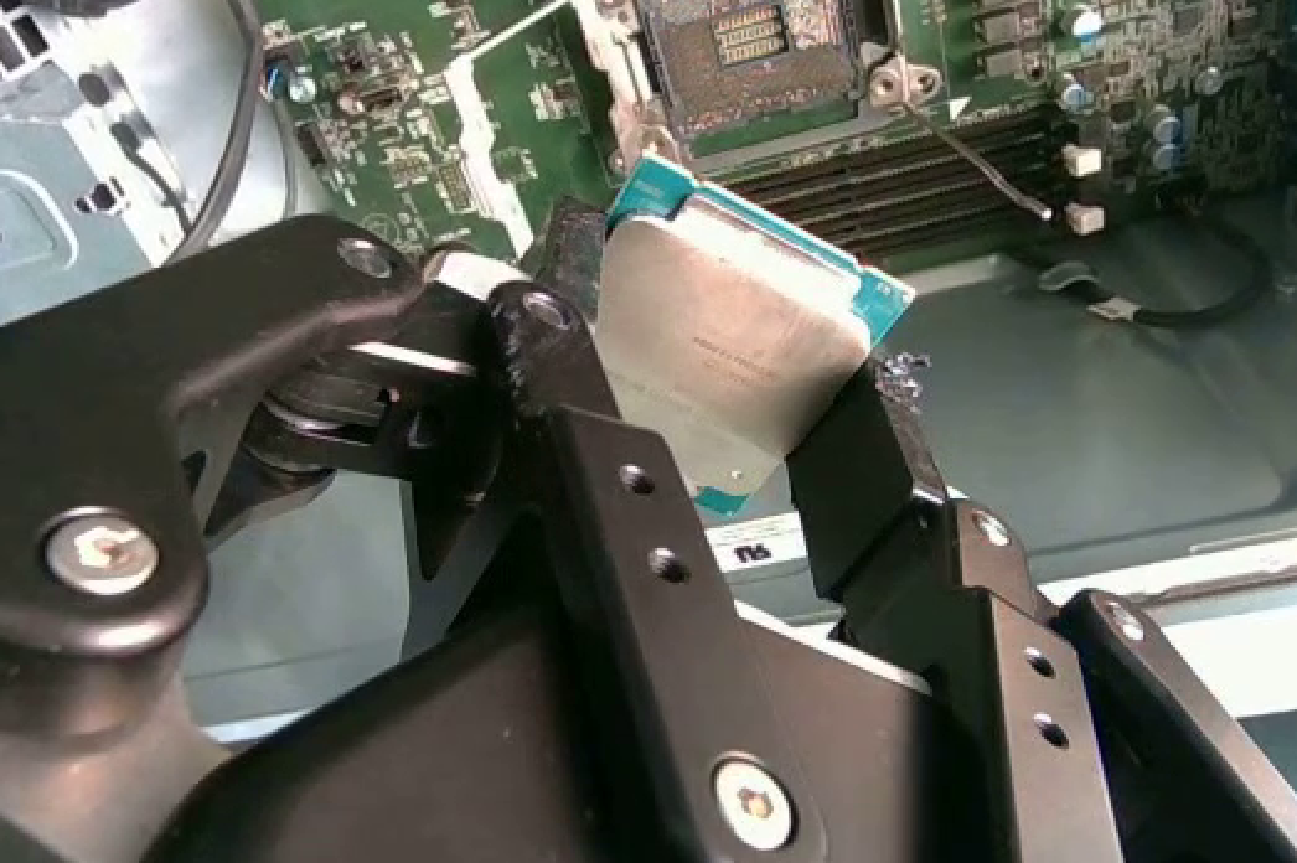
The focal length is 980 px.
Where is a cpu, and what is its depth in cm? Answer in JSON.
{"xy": [745, 348], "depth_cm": 14.4}
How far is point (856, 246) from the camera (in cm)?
32.5
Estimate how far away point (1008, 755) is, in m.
0.079
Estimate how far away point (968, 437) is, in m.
0.269
